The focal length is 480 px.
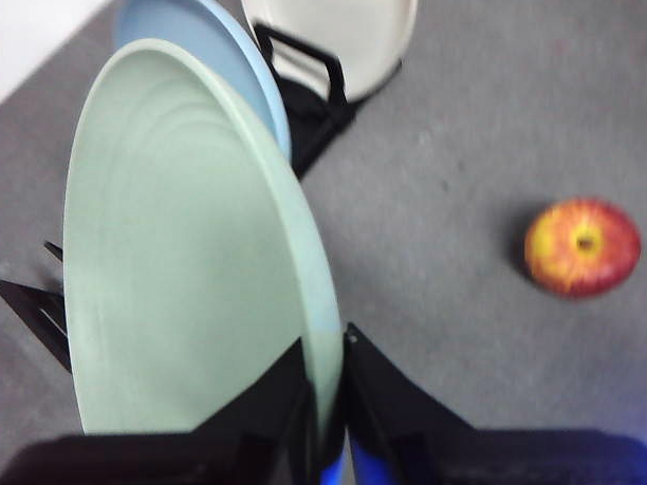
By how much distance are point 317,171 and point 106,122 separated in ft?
0.952

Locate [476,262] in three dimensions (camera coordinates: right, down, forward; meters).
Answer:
(0.127, 0.017, 0.398)

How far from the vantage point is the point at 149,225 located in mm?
200

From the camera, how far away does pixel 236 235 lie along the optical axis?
0.162 m

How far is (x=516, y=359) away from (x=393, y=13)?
0.986 feet

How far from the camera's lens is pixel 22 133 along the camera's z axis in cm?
59.2

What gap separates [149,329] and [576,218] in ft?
0.925

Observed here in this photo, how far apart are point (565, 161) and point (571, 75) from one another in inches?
3.68

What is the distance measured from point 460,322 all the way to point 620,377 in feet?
0.378

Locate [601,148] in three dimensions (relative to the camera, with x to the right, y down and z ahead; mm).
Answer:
(239, -81, 412)

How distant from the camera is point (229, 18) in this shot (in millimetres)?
316

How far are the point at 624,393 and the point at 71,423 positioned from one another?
0.446 m

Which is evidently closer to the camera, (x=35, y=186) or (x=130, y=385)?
(x=130, y=385)

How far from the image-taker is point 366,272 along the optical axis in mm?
417

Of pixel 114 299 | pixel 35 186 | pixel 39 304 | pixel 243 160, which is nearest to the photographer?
pixel 243 160

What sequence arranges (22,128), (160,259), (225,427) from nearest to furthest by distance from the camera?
(225,427), (160,259), (22,128)

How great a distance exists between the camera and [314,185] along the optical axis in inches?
18.33

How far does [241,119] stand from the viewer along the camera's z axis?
115 mm

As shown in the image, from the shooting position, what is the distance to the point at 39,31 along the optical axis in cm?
61.4

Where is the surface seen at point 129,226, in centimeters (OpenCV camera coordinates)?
(-8.3, -0.7, 20.9)

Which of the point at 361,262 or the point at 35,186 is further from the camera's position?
the point at 35,186

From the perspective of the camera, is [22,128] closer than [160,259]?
No

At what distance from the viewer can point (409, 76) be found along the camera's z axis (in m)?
0.492
